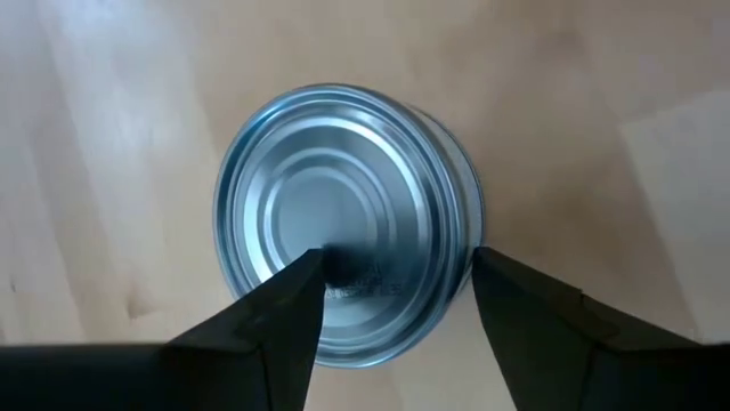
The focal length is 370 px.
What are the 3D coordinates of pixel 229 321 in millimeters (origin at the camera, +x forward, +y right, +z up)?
(64, -23, -20)

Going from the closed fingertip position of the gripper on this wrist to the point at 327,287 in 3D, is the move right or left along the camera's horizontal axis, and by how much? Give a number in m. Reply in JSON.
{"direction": "left", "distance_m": 0.021}

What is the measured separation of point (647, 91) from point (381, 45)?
0.261 feet

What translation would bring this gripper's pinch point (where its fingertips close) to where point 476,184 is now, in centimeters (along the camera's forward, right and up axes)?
(0.5, 2.4, 2.5)

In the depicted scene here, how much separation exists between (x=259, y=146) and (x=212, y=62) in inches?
2.94

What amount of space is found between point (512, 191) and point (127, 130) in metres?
0.19

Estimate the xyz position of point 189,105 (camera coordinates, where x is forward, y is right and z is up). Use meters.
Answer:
(0.167, -0.079, 0.045)

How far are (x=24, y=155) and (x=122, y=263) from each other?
0.11 metres

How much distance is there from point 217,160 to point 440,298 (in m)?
0.12

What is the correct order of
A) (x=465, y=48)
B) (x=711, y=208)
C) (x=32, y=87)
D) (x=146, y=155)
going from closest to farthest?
(x=711, y=208) → (x=465, y=48) → (x=146, y=155) → (x=32, y=87)

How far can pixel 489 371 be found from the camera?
4.73 inches

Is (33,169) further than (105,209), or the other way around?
(33,169)

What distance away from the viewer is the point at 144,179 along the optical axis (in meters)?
0.18

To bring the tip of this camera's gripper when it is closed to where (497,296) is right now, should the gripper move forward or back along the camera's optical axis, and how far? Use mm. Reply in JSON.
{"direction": "back", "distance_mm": 19}

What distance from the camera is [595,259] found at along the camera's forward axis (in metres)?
0.10

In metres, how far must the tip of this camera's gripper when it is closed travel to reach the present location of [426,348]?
0.04

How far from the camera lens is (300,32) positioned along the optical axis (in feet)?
0.46

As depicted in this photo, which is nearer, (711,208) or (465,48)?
(711,208)

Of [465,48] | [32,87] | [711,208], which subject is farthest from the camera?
[32,87]

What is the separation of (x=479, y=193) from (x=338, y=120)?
4.9 centimetres

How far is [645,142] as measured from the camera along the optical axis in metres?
0.10

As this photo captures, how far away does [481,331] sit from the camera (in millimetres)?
120

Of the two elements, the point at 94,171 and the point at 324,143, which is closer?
the point at 324,143

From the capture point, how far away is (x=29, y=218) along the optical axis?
9.17 inches

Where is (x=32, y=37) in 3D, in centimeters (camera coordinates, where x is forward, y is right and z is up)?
(21.6, -19.6, 9.8)

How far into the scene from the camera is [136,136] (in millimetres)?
185

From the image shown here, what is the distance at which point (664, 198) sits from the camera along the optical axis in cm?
9.7
